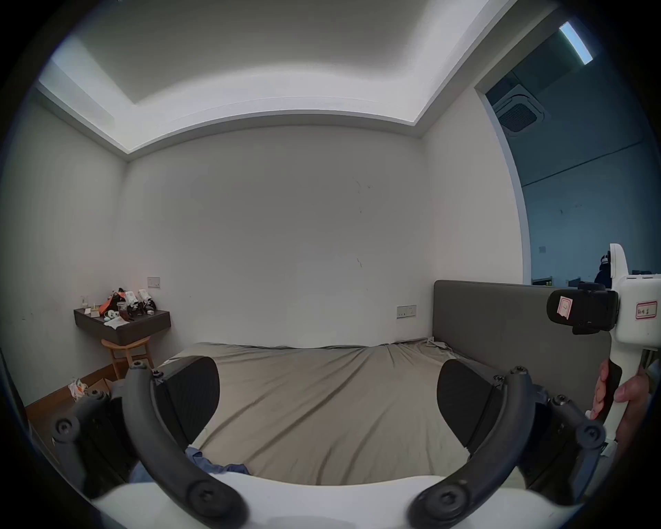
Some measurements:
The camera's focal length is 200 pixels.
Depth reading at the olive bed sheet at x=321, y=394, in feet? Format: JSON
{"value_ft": 2.6}
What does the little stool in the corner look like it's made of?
Wood
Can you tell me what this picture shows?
A wide-angle view over a gripper's dark jaws shows a bed with a greyish-beige sheet in a pale-walled room, with a box of items on a stool to the left and a hand holding a white device on the right.
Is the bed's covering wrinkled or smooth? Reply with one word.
Wrinkled
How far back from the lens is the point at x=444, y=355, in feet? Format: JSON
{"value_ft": 3.6}
